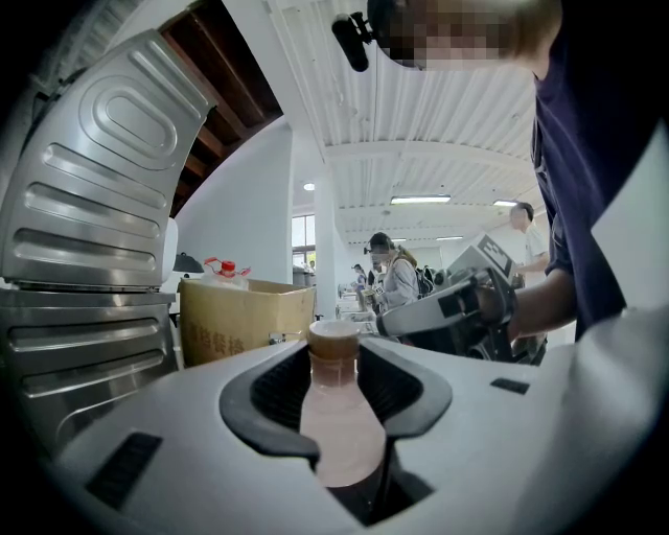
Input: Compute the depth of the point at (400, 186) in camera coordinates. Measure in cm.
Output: 281 centimeters
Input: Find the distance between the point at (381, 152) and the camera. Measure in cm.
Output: 173 centimeters
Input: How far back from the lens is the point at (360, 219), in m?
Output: 4.33 meters
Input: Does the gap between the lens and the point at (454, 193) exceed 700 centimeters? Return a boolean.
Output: false
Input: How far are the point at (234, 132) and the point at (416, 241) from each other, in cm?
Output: 542 centimeters
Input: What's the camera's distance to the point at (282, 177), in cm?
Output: 122 centimeters
